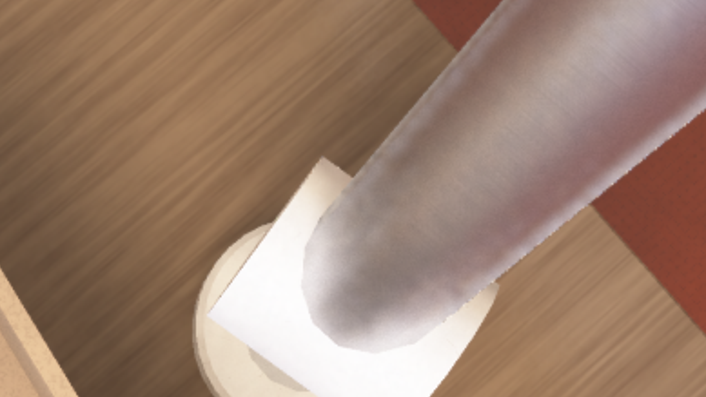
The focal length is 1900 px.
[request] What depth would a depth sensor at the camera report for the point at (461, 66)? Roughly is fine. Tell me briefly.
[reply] Maybe 0.67 m.
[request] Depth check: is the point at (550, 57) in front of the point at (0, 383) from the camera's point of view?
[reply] yes
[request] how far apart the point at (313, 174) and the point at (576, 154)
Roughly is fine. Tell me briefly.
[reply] Roughly 0.25 m.
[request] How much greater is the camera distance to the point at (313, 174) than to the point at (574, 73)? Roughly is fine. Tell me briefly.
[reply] Something like 0.28 m.
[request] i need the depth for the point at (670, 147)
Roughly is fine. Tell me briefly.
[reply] The point at (670, 147) sits about 1.79 m away.
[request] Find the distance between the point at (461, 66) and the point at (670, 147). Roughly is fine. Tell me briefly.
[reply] ~1.15 m
